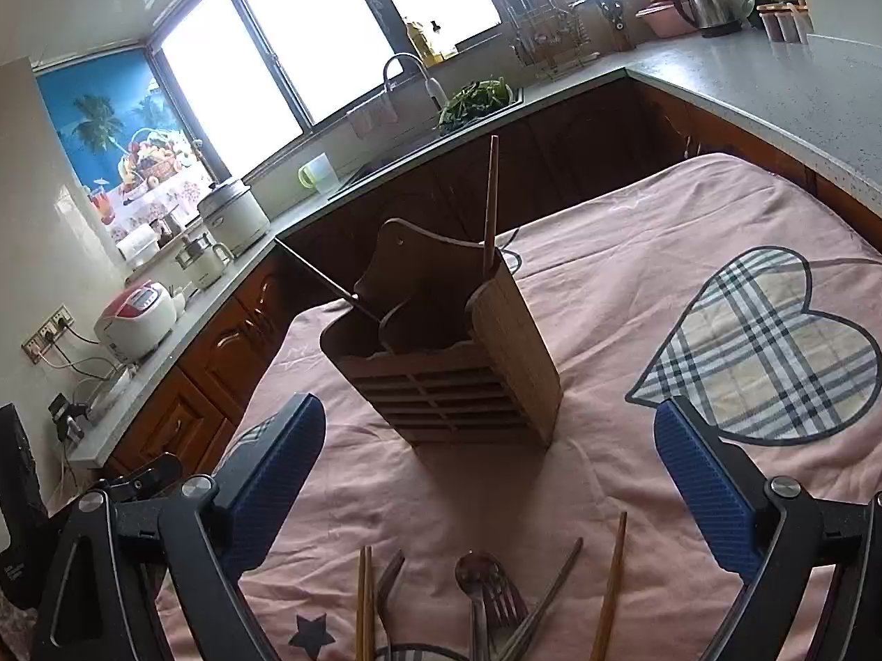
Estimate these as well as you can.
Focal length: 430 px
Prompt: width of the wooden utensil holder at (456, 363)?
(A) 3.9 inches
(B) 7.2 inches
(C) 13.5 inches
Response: (B) 7.2 inches

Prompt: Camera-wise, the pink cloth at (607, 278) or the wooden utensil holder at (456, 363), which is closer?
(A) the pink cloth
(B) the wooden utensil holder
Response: (B) the wooden utensil holder

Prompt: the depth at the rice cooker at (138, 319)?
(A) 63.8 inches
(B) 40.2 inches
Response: (B) 40.2 inches

